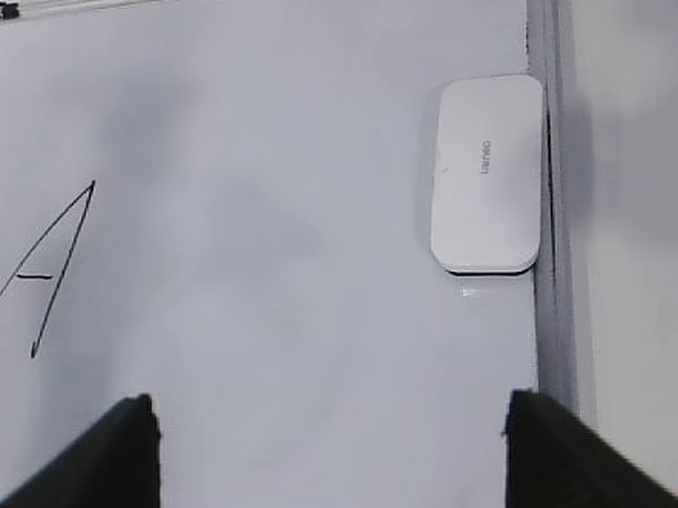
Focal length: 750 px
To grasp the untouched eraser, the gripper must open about 6 centimetres.
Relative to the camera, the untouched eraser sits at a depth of 44 centimetres.
